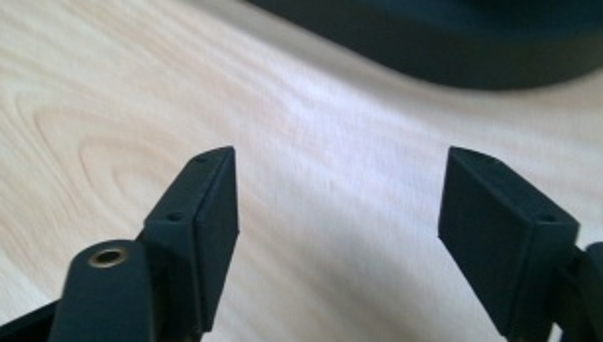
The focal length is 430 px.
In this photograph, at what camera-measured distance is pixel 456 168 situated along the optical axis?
0.098 metres

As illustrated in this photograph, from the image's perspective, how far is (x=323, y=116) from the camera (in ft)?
0.527

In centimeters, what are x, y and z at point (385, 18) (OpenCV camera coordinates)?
(2.9, -5.2, 14.5)

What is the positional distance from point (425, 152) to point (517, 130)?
3.3 centimetres

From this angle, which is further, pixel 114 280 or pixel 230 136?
pixel 230 136

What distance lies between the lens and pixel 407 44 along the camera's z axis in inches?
5.83

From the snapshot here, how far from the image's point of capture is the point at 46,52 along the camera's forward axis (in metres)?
0.194

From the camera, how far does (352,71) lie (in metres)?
0.168

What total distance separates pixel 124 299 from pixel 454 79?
0.438 feet

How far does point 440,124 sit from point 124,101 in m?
0.126

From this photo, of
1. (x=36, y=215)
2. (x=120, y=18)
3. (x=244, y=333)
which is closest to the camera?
(x=244, y=333)

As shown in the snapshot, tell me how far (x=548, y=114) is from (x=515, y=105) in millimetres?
12

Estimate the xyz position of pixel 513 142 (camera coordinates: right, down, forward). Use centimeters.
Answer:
(7.4, -1.0, 14.7)

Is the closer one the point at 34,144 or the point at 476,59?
the point at 476,59

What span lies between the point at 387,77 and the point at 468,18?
0.143 ft

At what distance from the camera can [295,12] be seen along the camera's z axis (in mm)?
174

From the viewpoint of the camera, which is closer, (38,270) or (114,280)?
(114,280)

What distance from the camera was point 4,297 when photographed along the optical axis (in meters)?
0.145

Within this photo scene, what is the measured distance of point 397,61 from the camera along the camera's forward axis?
15.8 cm

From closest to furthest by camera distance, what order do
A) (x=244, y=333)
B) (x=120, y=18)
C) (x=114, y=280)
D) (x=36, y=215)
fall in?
(x=114, y=280), (x=244, y=333), (x=36, y=215), (x=120, y=18)

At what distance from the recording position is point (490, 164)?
0.095 meters

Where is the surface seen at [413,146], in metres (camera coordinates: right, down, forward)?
(0.040, -0.009, 0.151)
